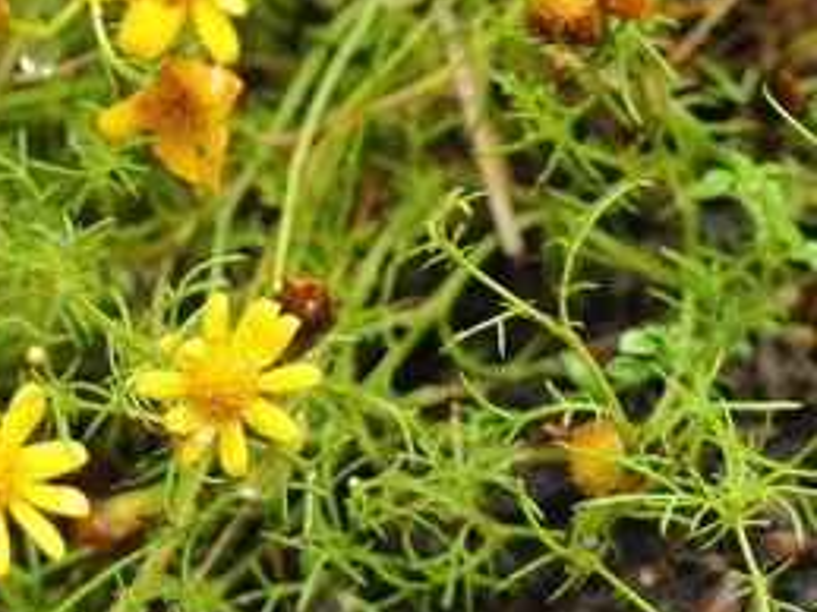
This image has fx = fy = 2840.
Query: what is distance of the dry stick @ column 481, row 134 to the camera
1. 8 cm
2. 12 cm
3. 19 cm
4. 28 cm
Result: 4
Query: Pixel column 39, row 96 and the dry stick @ column 481, row 134: distance?
1. 16 cm
2. 30 cm
3. 4 cm
4. 8 cm
Result: 3
Query: how about pixel column 197, row 417, is it farther than 11 cm from the camera
1. No
2. Yes
Result: 2
Query: Is the camera more than 40 cm away from pixel column 39, row 96?
1. No
2. Yes
Result: 1
Query: quick q: pixel column 682, row 582 under 50 cm from the cam?
1. Yes
2. No
Result: 1
Query: I want to know how far pixel column 682, row 582 is from pixel column 197, row 417.
1. 5 cm
2. 3 cm
Result: 1
